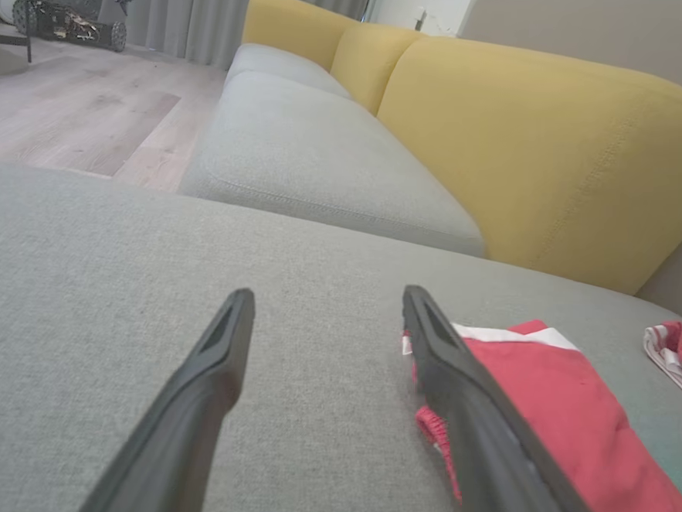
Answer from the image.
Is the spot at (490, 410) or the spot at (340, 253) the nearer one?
spot at (490, 410)

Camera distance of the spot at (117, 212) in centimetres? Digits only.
33.9

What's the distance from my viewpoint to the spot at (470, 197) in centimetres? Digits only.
87.0

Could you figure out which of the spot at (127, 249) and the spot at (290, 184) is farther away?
spot at (290, 184)

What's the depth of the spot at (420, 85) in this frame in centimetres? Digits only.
125.0

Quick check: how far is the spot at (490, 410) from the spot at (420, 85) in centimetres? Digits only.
133.8

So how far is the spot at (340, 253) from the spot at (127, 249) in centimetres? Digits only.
19.7

